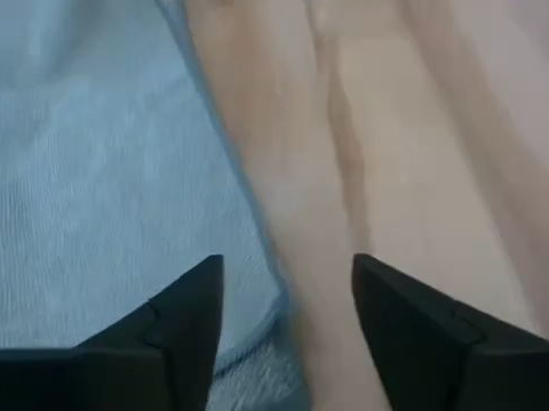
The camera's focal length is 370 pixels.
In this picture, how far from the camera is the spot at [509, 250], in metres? 0.125 metres
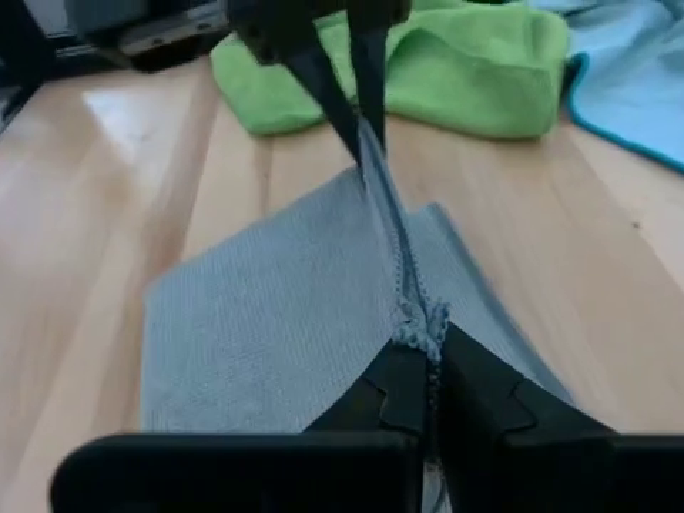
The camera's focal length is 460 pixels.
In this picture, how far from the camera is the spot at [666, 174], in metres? 0.238 metres
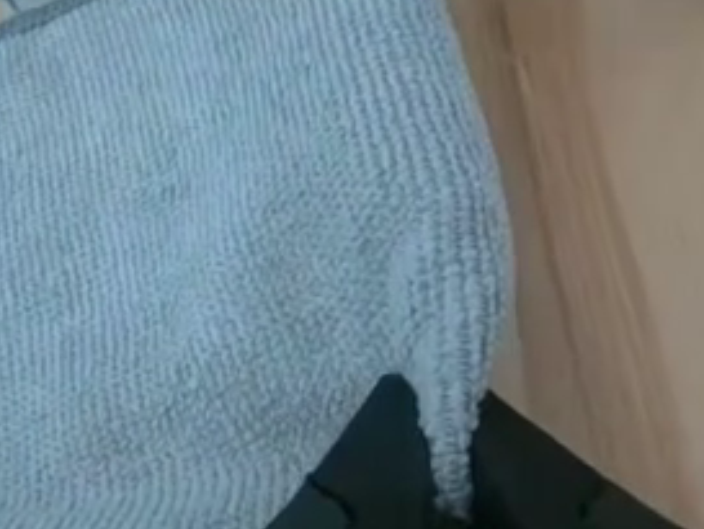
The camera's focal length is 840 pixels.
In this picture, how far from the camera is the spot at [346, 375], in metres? 0.130 metres
